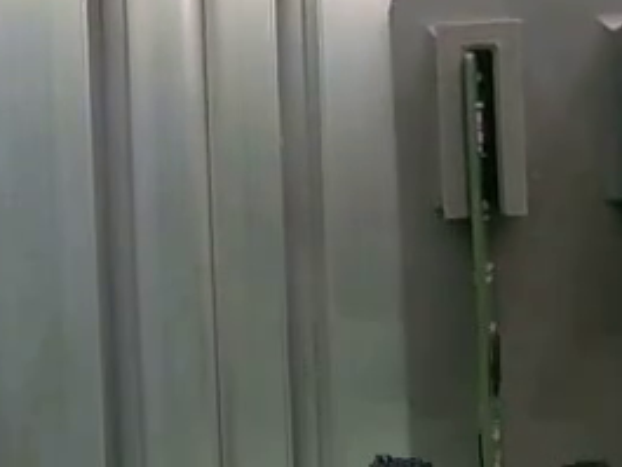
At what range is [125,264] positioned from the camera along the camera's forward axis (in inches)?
8.07

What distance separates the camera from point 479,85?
0.163 metres

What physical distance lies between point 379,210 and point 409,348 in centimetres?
2.9

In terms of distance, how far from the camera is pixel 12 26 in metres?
0.201

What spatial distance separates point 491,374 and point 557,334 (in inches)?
0.79

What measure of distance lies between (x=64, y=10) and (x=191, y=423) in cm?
9.1

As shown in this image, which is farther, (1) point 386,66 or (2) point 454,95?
(1) point 386,66

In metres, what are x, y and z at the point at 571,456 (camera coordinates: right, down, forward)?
(0.053, 0.045, 0.186)

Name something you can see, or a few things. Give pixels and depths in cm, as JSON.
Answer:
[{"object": "ram", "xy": [487, 320], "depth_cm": 17.1}, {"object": "ribbed metal table", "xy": [8, 275], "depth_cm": 20.6}, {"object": "grey end bracket", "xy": [510, 125], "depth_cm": 16.1}]

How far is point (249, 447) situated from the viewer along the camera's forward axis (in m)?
0.204

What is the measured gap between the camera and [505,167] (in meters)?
0.162

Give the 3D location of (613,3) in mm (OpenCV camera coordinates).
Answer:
(61, -47, 178)

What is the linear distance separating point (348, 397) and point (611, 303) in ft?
0.190

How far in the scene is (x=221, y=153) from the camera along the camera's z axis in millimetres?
199

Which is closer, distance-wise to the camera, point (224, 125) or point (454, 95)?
point (454, 95)

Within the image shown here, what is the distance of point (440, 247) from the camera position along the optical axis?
189mm

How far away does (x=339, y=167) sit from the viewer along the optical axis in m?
0.194
